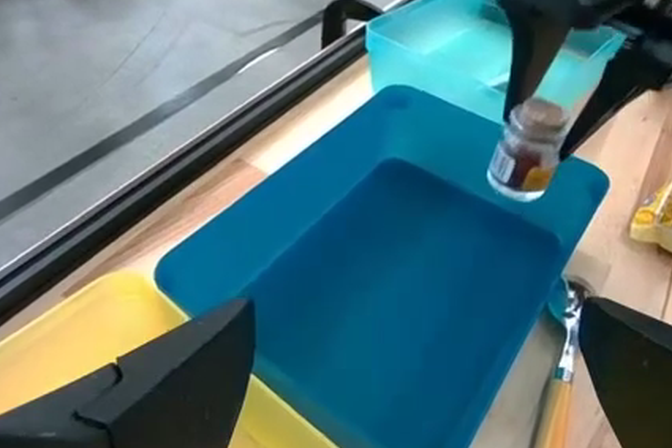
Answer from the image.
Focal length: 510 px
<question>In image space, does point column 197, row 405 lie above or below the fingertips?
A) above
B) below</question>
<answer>B)</answer>
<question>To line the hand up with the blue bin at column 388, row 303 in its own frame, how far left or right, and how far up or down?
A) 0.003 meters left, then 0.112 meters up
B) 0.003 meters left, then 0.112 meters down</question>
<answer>B)</answer>
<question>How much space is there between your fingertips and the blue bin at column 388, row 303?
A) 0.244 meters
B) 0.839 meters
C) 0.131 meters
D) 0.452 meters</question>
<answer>A)</answer>
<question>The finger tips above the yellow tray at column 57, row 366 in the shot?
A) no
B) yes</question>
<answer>B)</answer>
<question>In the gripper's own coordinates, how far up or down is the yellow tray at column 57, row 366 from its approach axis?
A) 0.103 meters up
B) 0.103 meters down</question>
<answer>B)</answer>
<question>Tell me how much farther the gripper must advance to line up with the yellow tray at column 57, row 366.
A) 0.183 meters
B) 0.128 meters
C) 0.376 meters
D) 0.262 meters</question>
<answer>B)</answer>
